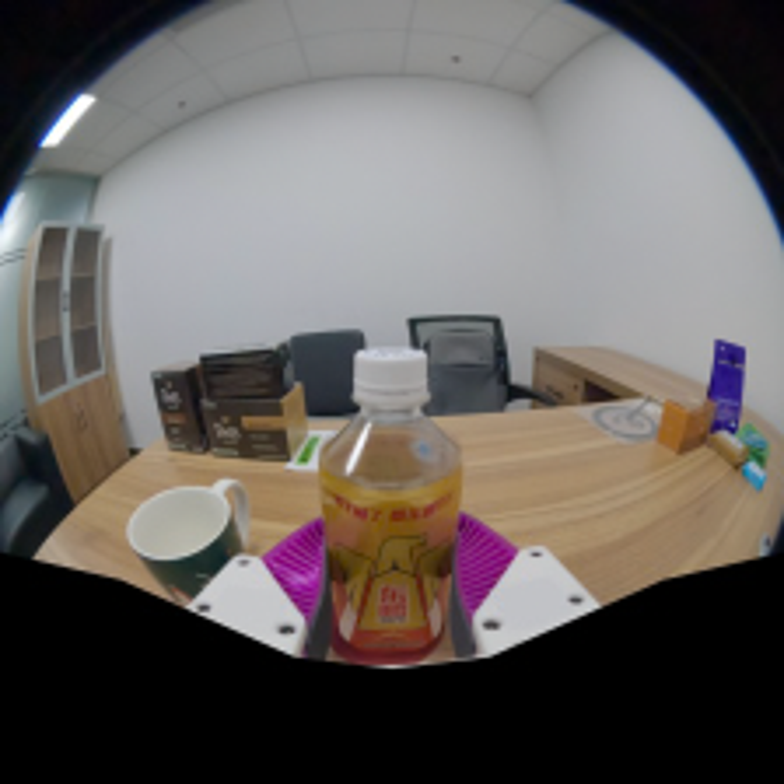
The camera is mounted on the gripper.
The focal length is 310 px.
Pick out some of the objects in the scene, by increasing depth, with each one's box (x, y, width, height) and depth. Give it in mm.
1. green and white mug: [126, 480, 122, 126]; 183 mm
2. black and brown box: [150, 360, 60, 92]; 399 mm
3. black and brown box: [200, 385, 108, 77]; 414 mm
4. black mesh office chair: [406, 315, 150, 98]; 1107 mm
5. dark gray chair: [287, 329, 81, 87]; 1332 mm

